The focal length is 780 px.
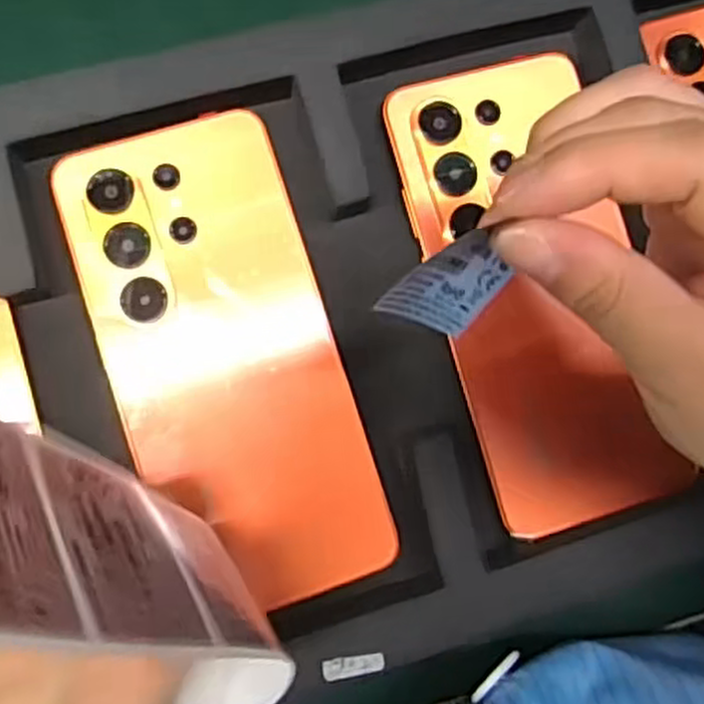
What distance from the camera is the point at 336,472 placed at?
0.28 metres

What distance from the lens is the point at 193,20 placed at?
0.29m

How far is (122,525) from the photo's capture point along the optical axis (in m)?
0.15

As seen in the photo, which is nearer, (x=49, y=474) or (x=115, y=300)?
(x=49, y=474)

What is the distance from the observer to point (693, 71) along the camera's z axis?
29.6 cm

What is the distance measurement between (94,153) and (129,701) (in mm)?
175

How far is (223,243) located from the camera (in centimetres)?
27.3

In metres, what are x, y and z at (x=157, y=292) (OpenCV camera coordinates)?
(-0.068, -0.022, 0.269)

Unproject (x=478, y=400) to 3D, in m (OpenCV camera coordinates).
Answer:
(0.045, 0.016, 0.284)

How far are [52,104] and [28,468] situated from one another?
172 mm

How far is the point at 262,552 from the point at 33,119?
0.17 metres

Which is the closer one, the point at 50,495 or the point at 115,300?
the point at 50,495

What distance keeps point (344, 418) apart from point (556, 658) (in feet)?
0.34

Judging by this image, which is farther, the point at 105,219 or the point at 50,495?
the point at 105,219

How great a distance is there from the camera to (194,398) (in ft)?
0.89

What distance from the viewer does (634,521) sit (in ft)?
0.93

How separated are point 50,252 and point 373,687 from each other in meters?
0.20

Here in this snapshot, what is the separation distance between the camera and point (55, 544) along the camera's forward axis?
0.12m

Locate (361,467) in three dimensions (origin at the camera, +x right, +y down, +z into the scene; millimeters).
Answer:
(3, 40, 279)

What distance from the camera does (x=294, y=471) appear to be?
27.8 cm
